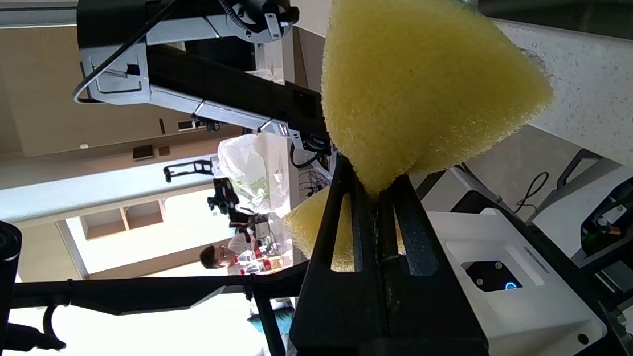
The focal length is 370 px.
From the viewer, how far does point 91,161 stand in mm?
3166

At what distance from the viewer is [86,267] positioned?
12.447ft

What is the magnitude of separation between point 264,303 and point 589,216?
103.6 cm

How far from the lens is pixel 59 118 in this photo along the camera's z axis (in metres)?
2.954

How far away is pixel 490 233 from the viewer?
43.0cm

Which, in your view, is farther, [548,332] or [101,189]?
[101,189]

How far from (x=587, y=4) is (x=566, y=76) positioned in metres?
0.231

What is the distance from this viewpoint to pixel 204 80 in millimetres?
428

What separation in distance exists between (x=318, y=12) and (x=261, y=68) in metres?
0.629

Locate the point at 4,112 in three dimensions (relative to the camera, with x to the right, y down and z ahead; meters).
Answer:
(-2.333, -0.491, 2.838)

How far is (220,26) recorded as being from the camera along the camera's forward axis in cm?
36.7

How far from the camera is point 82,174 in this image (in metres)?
3.067

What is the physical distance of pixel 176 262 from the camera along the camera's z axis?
3.980 m

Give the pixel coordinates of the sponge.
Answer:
(417, 79)

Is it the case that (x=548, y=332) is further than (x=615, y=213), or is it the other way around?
(x=615, y=213)

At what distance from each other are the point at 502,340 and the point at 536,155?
4.186ft

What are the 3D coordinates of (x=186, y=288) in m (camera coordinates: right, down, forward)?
(-0.091, 0.077, 0.260)

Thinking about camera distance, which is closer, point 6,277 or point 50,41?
point 6,277
